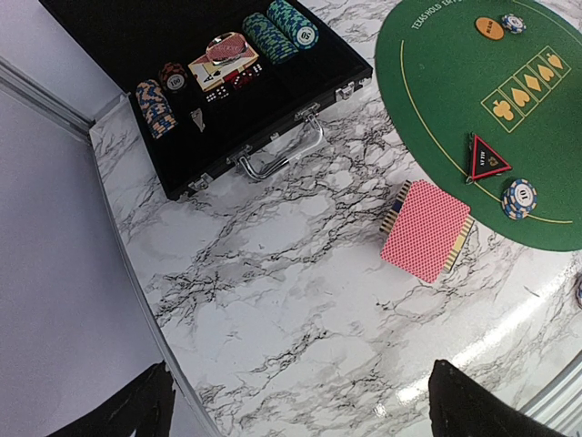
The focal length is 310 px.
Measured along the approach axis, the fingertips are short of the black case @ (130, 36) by 13in.
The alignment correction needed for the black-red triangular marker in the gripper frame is 9in right and 1in up.
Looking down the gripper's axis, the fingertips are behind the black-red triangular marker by 10in.
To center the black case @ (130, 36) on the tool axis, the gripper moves 9in left and 7in up.
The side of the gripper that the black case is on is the left.
